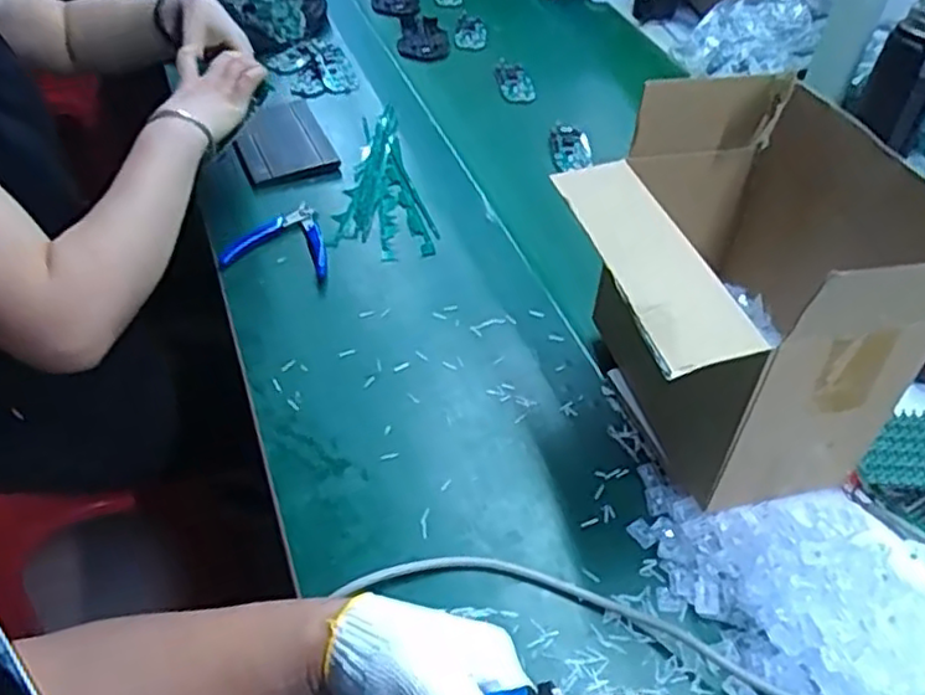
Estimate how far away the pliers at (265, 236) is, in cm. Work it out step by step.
Opposite edges: (218, 259), (327, 259)
Actual span parallel to the image plane ≈ 11.0 cm
Span in pixels = 327 - 218 = 109 px
Focal length ≈ 780 px
Distance = focal length * actual span / span in pixels = 780 * 11.0 / 109 = 78.7 cm
